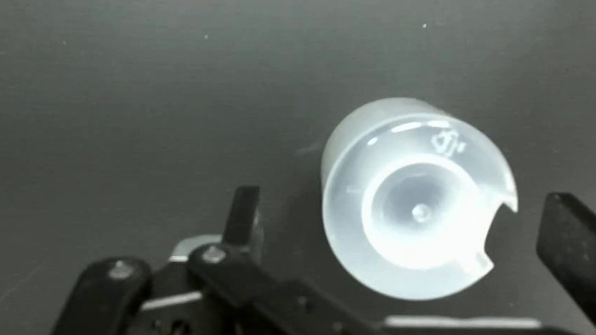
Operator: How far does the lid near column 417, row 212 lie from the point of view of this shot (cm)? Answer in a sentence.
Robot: The camera is separated from the lid near column 417, row 212 by 15.8cm.
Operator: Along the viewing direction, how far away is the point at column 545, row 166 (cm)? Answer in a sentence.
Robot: The point at column 545, row 166 lies at roughly 20.6cm from the camera.
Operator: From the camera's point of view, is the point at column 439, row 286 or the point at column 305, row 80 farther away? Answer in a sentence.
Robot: Comparing how far the point at column 305, row 80 and the point at column 439, row 286 are from the camera, the farther is the point at column 305, row 80.
